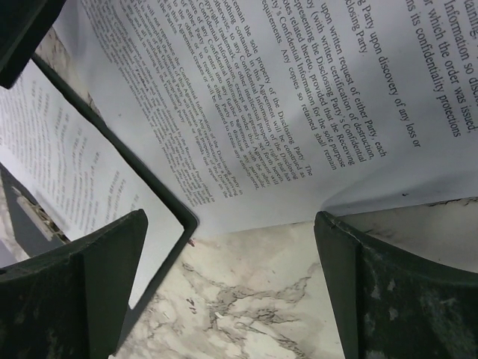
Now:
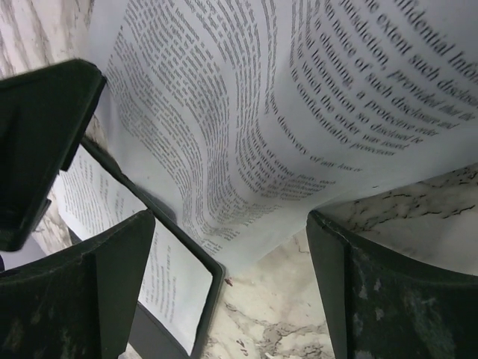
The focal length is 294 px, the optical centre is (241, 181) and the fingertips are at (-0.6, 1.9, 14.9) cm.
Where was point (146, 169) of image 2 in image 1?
[118, 104]
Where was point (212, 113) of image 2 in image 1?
[212, 47]
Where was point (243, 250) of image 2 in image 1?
[221, 217]
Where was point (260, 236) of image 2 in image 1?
[244, 211]
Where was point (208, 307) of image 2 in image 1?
[169, 261]
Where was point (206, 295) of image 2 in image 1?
[170, 249]
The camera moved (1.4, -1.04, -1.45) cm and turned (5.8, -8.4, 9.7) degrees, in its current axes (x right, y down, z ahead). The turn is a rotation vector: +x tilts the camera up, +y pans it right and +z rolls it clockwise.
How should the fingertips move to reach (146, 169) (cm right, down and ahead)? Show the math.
Match in image 1: (118, 104)
Lens distortion: small, but the parallax is too slight for a reliable depth
Depth ≈ 23.5 cm
Right of the camera = (x − centre x) × depth / focal length = (146 − 241) × 23.5 / 294 = -7.6 cm
Down from the camera = (y − centre y) × depth / focal length = (169 − 181) × 23.5 / 294 = -1.0 cm
From the fingertips = (right, down, depth) − fingertips = (-7.6, -1.0, 23.5) − (-0.6, 1.9, 14.9) = (-7.0, -2.9, 8.6) cm
Would closing now pinch that exact spot? no
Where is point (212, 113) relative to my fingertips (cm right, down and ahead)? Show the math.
Match in image 1: (212, 47)
Lens distortion: small
With the camera's turn undone = (212, 47) rotated by (-5.8, 8.4, -9.7) degrees = (237, 85)
Disparity in y = 85 − 113 = -28 px
Pixels from centre = 85 − 181 = -96 px
Depth = (focal length × move down − pixels from centre × move ahead) / disparity = (294 × (-1.04) − (-96) × (-1.45)) / (-28) = (-305.76 − 139.2) / (-28) = -444.96 / (-28) = 15.9 cm
Right of the camera = (x − centre x) × depth / focal length = (212 − 241) × 15.9 / 294 = -1.6 cm
Down from the camera = (y − centre y) × depth / focal length = (113 − 181) × 15.9 / 294 = -3.7 cm
From the fingertips = (right, down, depth) − fingertips = (-1.6, -3.7, 15.9) − (-0.6, 1.9, 14.9) = (-1.0, -5.6, 1.0) cm
Would closing now pinch that exact spot? no
